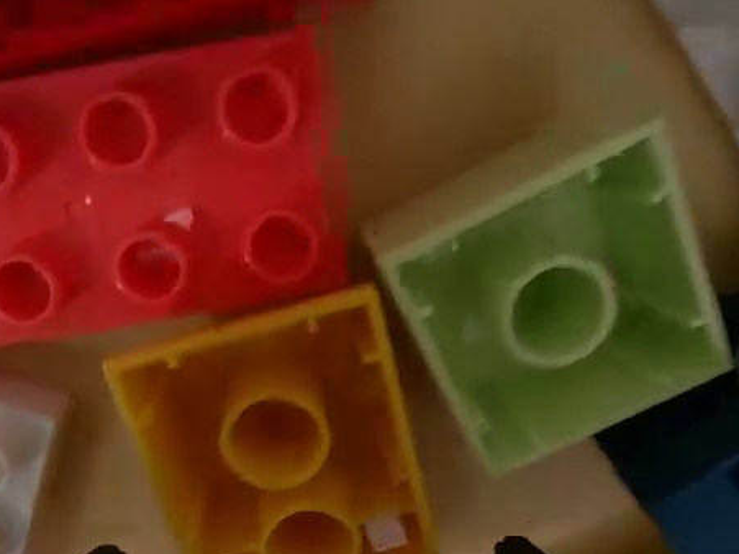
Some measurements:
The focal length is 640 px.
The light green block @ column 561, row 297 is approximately 3cm in width.
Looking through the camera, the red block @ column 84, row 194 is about 8cm away.
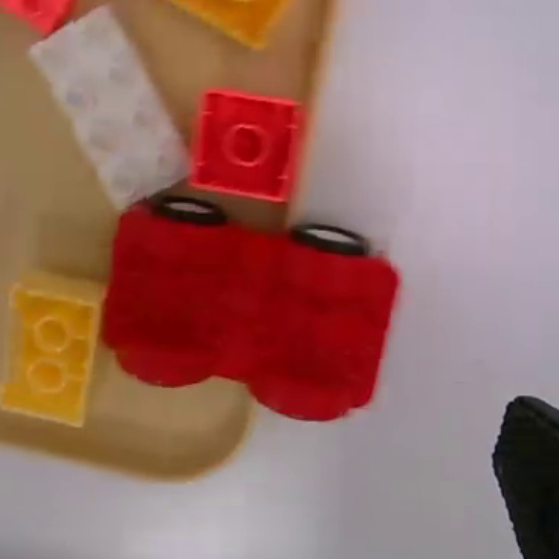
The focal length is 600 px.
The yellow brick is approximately 3cm in width.
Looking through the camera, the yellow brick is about 21cm away.
